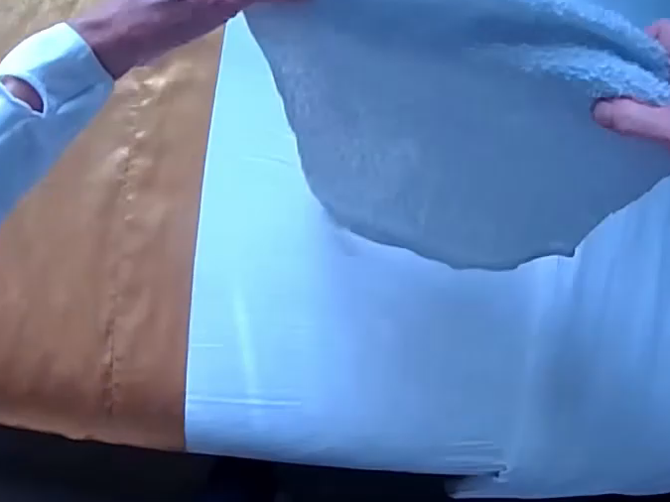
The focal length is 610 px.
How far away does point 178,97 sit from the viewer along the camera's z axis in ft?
2.017

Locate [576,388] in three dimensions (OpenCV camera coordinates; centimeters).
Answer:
(30.3, 16.8, 71.3)

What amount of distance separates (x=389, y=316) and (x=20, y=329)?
41.2cm

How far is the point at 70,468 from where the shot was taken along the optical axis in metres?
0.982

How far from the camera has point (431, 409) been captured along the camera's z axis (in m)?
0.699

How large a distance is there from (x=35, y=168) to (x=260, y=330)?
40.4 centimetres

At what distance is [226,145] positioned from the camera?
2.050 feet

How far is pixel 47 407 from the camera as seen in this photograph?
0.637 metres

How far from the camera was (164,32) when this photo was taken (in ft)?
0.910

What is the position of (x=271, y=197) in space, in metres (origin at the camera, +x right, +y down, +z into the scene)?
(-0.066, -0.055, 0.630)

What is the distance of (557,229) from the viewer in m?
0.536

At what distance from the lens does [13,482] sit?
1003 mm

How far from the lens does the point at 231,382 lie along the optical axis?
64.6 centimetres

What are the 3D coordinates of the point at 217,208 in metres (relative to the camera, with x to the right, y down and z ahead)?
(-0.121, -0.045, 0.626)
